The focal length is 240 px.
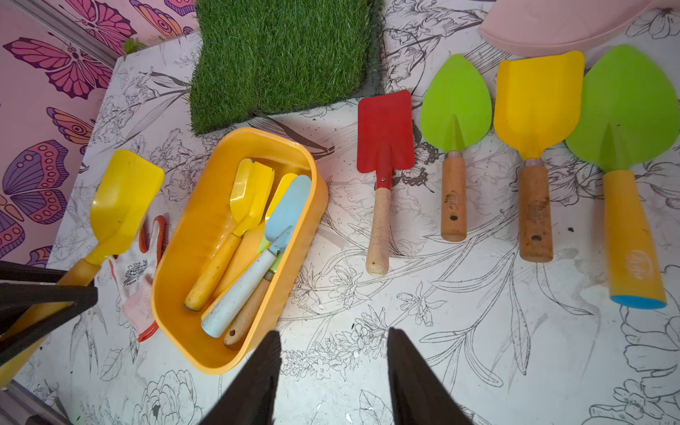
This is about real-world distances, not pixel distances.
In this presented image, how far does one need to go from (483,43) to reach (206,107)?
41.3cm

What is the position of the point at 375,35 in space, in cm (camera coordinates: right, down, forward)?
(5.5, -21.5, 31.8)

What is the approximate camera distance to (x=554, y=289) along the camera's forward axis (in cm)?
20.8

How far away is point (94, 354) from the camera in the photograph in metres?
0.40

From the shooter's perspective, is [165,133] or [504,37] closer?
[504,37]

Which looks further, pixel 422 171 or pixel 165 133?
pixel 165 133

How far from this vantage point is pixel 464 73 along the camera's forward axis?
265mm

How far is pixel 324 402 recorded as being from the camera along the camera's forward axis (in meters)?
0.25

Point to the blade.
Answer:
(123,202)

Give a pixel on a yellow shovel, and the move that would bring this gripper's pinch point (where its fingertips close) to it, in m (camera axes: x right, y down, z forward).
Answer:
(537, 107), offset (0.198, -0.142, 0.137)

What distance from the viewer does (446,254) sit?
0.24 m

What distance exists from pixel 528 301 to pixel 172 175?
1.742ft

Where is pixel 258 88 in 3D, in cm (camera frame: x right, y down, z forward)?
(-11.2, -16.6, 35.6)

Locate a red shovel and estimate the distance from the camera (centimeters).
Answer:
(384,132), 28.7 centimeters

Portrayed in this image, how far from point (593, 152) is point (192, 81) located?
0.56 meters

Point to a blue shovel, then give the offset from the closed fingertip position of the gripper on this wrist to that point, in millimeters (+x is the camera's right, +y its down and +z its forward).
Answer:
(288, 206), offset (-57, -53, 202)

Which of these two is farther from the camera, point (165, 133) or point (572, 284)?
point (165, 133)

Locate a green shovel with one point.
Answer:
(455, 103)

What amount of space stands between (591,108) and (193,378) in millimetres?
527

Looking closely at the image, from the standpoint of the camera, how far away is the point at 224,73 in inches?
16.03

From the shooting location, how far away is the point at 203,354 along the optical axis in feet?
0.84

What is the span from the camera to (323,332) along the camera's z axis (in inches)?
10.65

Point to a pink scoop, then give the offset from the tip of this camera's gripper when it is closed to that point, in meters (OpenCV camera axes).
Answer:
(551, 26), offset (0.233, -0.232, 0.159)
